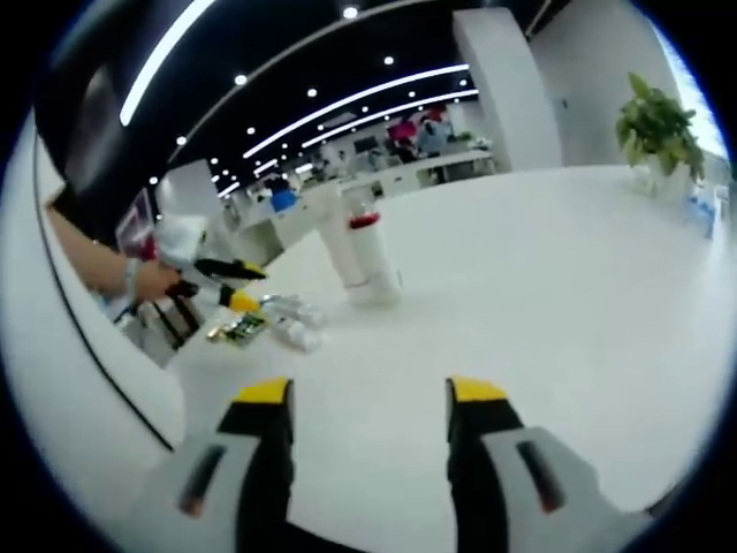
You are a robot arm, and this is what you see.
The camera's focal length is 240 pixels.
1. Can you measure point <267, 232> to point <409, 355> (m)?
Looks like 3.973 m.
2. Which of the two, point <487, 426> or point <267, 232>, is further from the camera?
Point <267, 232> lies farther out.
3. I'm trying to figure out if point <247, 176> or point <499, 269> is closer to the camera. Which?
I'd say point <499, 269>.
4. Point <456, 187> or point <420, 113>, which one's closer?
Point <456, 187> sits closer.
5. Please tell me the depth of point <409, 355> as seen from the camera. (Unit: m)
Somewhere near 0.246 m.
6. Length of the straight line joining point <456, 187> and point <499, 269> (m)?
Around 0.692 m.
